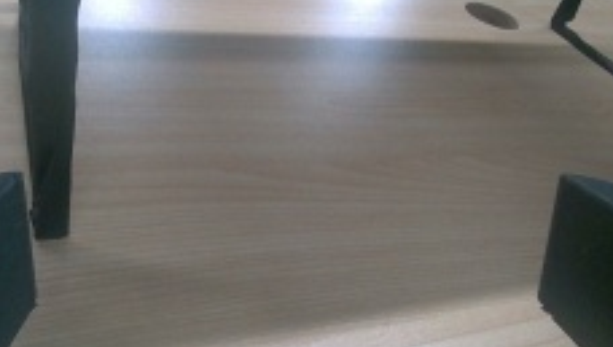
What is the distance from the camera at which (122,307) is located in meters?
0.201

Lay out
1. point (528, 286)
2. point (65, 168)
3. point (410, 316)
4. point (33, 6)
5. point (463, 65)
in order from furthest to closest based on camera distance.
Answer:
point (463, 65) → point (528, 286) → point (410, 316) → point (65, 168) → point (33, 6)

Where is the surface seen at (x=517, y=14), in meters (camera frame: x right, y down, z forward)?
(0.189, -0.144, 0.552)

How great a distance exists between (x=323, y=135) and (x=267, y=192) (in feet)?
0.202

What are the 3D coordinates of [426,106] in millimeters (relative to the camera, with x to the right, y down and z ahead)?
(73, -42, 373)

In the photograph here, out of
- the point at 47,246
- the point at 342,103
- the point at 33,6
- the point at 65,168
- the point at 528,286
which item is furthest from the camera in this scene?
the point at 342,103

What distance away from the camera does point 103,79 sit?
30.3 centimetres

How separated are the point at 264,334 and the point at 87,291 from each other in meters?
0.065

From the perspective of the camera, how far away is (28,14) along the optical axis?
15.1 cm

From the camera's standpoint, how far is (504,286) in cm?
26.5

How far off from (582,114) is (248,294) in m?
0.301

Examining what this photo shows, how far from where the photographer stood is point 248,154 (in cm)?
28.7

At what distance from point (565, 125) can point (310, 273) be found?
242mm

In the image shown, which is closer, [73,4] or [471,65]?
[73,4]

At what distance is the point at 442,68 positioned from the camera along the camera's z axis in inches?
16.55

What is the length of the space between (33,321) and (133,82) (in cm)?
15.7

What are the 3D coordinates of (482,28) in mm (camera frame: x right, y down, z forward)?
(144, -121, 502)

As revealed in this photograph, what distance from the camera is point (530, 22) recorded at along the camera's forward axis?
0.543 m

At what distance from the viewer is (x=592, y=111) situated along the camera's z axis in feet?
1.405

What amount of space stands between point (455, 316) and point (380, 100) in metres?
0.157

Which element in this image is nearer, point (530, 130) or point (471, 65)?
point (530, 130)

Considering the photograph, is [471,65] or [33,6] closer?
[33,6]

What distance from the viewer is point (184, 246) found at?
9.08 inches
